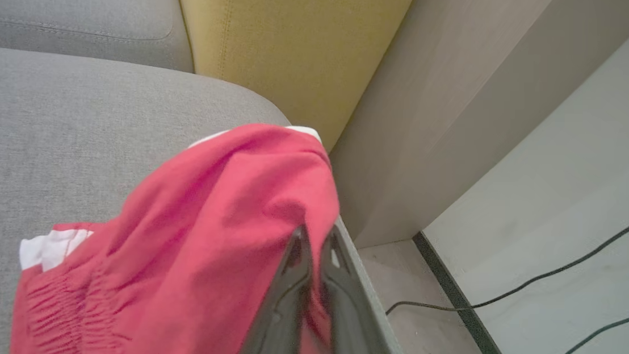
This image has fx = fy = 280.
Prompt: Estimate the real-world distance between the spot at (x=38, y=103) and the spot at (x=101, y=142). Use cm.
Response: ~6.7 centimeters

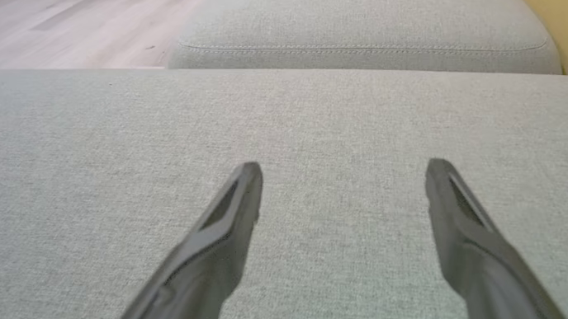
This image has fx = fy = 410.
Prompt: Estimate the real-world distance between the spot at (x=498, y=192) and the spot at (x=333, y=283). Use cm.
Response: ~11.1 centimeters

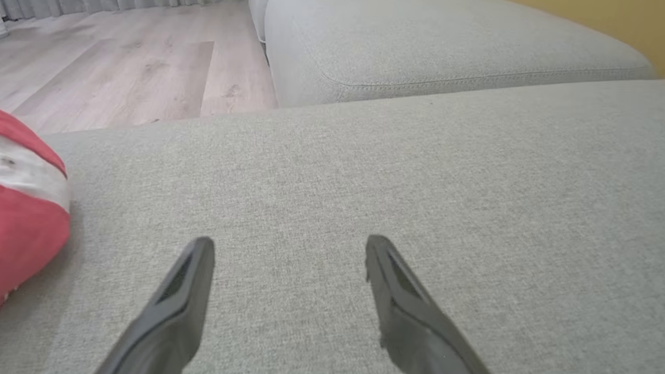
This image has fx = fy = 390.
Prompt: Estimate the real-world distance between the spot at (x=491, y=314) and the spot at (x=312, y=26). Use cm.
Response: ~75.2 centimeters

